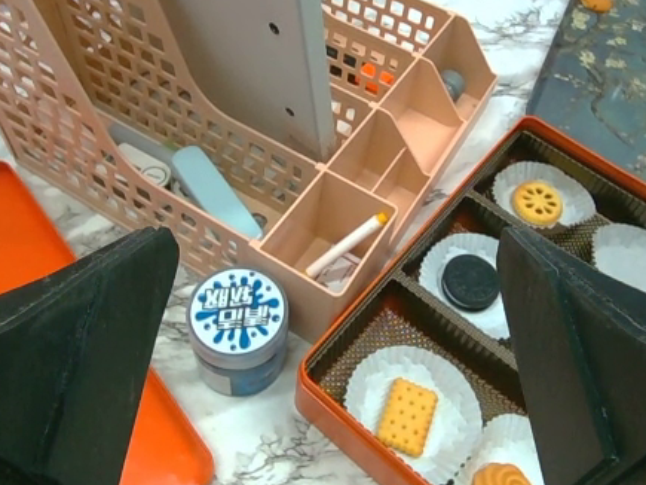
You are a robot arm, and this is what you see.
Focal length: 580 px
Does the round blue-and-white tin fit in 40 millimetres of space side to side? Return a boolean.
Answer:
false
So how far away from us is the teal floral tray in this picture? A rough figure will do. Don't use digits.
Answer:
six hundred sixty-four millimetres
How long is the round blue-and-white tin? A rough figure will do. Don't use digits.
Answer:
eighty-five millimetres
